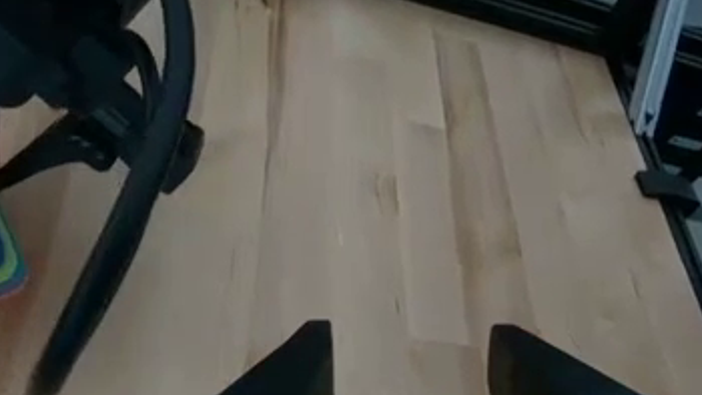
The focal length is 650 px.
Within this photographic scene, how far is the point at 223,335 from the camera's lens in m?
0.348

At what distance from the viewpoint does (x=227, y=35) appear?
1.658ft

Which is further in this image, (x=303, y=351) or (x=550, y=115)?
(x=550, y=115)

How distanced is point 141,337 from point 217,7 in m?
0.292

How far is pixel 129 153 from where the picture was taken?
0.938 feet

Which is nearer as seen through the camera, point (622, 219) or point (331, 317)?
point (331, 317)

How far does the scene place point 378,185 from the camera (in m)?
0.454

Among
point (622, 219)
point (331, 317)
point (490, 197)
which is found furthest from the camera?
point (622, 219)

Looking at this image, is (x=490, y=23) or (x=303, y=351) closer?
(x=303, y=351)

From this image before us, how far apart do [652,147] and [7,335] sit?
1.763 feet

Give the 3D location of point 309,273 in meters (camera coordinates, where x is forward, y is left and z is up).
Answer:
(0.390, 0.024, -0.046)

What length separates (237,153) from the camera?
1.421ft

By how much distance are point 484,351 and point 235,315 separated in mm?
153

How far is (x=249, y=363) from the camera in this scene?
1.121 ft

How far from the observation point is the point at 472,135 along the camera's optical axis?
0.522 meters

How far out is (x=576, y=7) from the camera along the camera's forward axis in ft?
2.206

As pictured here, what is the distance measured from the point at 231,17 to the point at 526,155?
0.258 meters

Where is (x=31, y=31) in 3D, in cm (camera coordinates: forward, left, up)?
(22.7, 10.8, 5.6)

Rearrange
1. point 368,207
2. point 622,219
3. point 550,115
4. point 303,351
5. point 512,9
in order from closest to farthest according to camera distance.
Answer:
point 303,351, point 368,207, point 622,219, point 550,115, point 512,9

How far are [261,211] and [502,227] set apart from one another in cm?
17.5

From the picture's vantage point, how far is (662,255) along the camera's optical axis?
50.1 cm

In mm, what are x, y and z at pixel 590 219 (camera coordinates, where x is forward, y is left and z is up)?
(501, -187, -18)

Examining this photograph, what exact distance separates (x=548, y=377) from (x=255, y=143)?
0.377m
